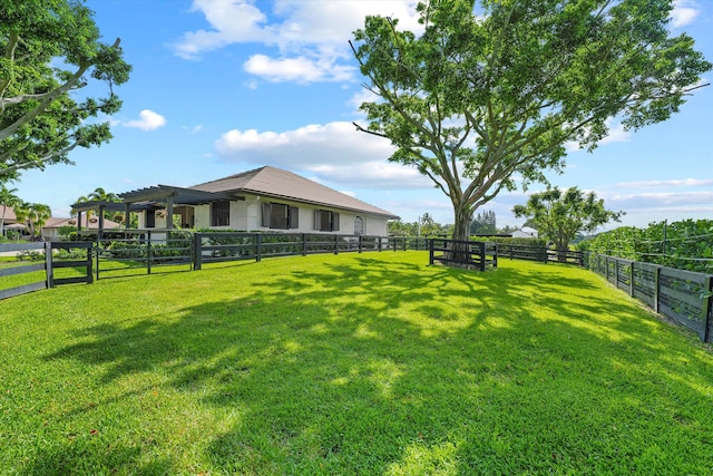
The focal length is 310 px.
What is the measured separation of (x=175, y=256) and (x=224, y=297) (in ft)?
14.1

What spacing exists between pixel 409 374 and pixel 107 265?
12.0m

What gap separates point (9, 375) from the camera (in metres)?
3.05

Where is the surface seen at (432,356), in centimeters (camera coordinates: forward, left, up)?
(366, -89, -138)

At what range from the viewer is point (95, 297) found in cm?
609

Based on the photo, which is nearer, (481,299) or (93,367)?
(93,367)

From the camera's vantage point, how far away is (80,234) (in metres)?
16.0

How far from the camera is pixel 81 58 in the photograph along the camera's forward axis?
13.2 metres

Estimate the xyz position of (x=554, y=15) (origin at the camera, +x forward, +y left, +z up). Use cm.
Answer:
(1018, -641, 723)

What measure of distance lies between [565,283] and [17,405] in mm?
11763

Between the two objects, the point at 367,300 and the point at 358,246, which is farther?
the point at 358,246

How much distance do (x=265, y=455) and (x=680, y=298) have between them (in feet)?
22.3

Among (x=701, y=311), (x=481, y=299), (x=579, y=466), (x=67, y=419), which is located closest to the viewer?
(x=579, y=466)

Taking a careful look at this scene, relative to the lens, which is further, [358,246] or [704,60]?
[358,246]

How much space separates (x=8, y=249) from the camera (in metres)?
5.77

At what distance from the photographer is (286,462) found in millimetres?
2010

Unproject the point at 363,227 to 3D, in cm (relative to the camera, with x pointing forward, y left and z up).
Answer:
(2445, -56, 78)

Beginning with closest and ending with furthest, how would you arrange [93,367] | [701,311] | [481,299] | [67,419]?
[67,419] → [93,367] → [701,311] → [481,299]

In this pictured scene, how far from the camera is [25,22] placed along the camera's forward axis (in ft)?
32.0

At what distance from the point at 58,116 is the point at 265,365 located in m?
21.9

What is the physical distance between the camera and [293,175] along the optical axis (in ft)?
74.8

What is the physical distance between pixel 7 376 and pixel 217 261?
25.7 feet

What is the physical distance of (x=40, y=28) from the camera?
1072 centimetres
